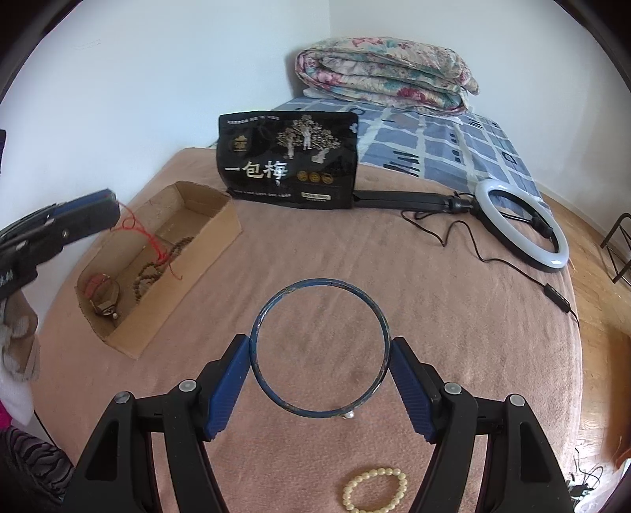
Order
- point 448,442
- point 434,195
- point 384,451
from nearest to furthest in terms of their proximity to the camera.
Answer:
point 448,442
point 384,451
point 434,195

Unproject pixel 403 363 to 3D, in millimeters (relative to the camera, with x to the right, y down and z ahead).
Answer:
(36, 38, 93)

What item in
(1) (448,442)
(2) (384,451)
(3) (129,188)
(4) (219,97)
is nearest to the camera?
(1) (448,442)

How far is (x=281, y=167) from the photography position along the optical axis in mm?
353

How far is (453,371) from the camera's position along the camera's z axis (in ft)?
0.72

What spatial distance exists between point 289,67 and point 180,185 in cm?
86.8

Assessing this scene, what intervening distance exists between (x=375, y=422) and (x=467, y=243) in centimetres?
29.1

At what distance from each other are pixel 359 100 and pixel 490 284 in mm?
905

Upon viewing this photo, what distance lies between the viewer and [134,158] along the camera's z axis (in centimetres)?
41.7

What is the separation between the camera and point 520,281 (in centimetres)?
27.9

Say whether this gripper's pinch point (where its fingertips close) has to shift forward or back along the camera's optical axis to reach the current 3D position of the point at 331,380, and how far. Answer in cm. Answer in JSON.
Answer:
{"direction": "forward", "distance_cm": 9.7}

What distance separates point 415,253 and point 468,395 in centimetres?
27.6

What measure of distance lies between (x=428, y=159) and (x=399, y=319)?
455 mm

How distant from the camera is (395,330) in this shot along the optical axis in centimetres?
25.4

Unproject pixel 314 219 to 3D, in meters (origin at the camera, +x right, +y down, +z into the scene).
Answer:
(-0.005, -0.081, 0.363)

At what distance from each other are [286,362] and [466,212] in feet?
1.27

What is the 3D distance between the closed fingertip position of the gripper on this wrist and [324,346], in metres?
0.12

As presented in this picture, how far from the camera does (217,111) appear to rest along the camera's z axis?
594mm

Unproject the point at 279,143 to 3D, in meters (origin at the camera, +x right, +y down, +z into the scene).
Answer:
(-0.060, -0.202, 0.334)

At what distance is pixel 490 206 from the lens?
33.6 cm

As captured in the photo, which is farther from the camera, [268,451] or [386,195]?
[386,195]

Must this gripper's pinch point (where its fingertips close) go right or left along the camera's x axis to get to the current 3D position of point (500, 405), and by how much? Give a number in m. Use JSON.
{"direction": "right", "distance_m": 0.066}

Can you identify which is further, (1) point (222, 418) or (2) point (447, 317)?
(2) point (447, 317)

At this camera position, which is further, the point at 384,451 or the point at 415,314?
the point at 415,314

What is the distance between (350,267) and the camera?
30.7 centimetres

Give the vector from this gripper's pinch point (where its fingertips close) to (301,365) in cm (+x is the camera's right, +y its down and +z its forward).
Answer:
(-1.7, 5.7, 10.7)

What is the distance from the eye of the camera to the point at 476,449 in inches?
6.35
